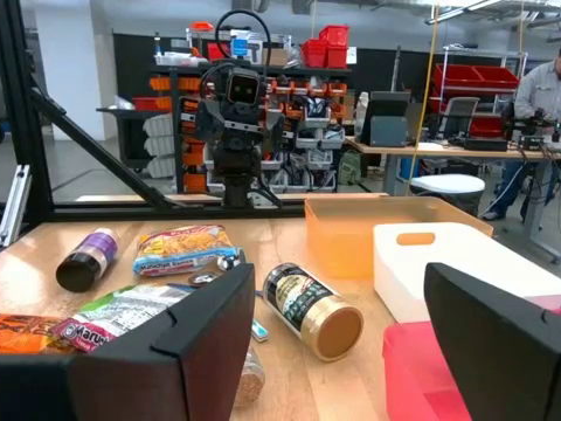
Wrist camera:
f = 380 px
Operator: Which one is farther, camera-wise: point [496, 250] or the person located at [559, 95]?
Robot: person located at [559, 95]
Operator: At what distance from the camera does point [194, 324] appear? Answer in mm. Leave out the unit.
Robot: 69
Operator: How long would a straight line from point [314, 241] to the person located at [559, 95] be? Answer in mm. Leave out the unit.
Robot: 2896
